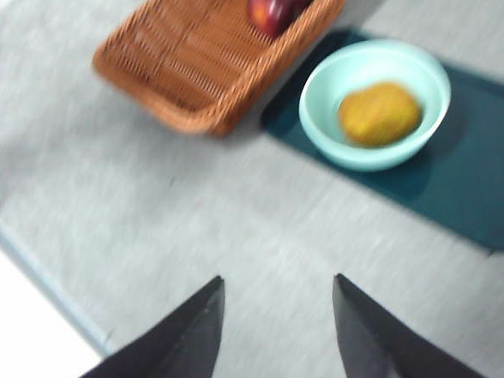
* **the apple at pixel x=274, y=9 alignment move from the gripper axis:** 0.1 inches to the left, then 4.1 inches up
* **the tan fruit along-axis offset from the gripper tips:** 9.1 inches
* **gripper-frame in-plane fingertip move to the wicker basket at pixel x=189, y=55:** 4.2 inches to the left, then 2.4 inches up
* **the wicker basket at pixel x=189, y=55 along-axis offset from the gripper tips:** 15.6 inches
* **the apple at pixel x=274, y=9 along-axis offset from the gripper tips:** 13.2 inches
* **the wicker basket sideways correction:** 4.2 inches to the left
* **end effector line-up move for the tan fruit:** 3.4 inches to the right, then 0.6 inches up
